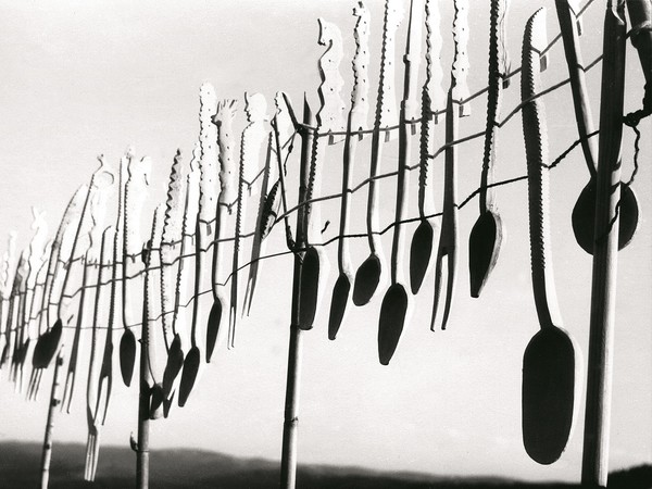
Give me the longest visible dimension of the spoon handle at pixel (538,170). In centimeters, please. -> 24.4 cm.
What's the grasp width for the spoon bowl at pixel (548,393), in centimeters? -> 3.8 cm.
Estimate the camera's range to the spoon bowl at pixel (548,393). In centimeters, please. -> 95.2 cm.
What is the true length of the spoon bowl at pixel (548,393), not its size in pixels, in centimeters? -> 10.1 cm.
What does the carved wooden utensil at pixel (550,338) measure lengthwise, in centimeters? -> 33.3 cm.
